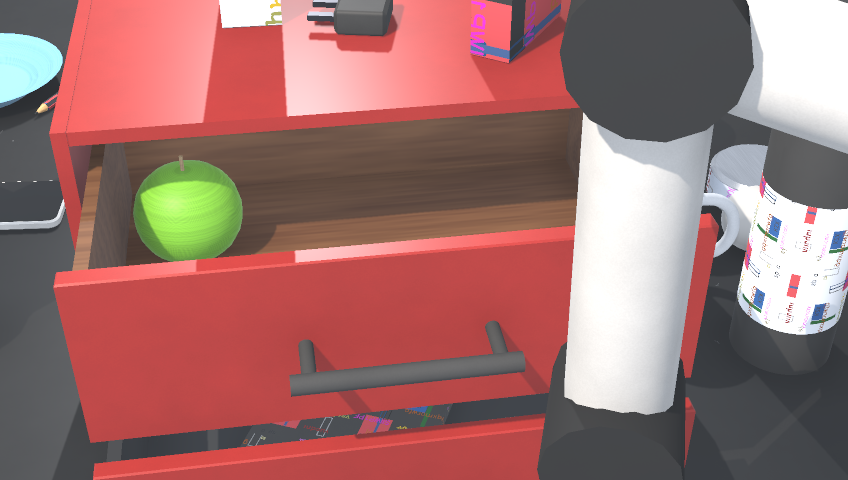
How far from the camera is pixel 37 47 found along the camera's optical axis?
4.111 ft

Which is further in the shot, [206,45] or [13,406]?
[13,406]

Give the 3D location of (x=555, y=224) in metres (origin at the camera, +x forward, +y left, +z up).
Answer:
(0.776, -0.090, 0.011)

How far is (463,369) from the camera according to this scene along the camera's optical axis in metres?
0.574

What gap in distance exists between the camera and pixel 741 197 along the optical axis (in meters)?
0.951

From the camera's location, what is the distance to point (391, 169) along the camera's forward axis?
2.718ft

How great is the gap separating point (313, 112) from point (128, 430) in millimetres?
209

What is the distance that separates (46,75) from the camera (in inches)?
47.47

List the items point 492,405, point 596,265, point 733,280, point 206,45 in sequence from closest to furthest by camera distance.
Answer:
point 596,265, point 206,45, point 492,405, point 733,280

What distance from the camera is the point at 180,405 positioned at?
604mm

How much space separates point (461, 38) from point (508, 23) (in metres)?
0.054

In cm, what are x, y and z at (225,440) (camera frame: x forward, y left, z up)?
(77.5, 13.6, -13.8)

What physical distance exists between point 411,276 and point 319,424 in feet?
0.765

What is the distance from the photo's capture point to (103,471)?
609 millimetres

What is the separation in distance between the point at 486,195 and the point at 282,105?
192 mm

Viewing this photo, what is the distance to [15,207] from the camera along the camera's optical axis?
1013mm

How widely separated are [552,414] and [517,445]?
0.451 feet

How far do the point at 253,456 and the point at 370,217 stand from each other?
0.219 metres

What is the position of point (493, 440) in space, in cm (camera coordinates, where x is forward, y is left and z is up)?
(63.7, -3.9, -11.3)

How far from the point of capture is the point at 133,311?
563 mm

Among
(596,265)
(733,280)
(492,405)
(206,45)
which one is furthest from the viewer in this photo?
(733,280)

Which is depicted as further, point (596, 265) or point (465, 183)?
point (465, 183)
